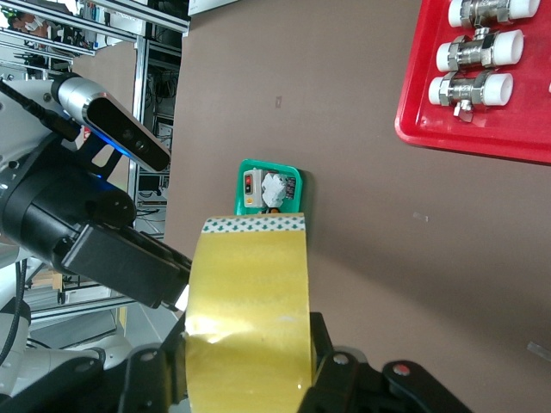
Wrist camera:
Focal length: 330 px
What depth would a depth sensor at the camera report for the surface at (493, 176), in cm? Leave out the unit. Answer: 48.2
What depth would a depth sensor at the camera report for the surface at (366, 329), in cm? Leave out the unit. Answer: 66.0
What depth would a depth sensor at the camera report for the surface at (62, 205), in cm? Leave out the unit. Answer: 26.5
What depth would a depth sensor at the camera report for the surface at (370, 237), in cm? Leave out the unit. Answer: 65.1
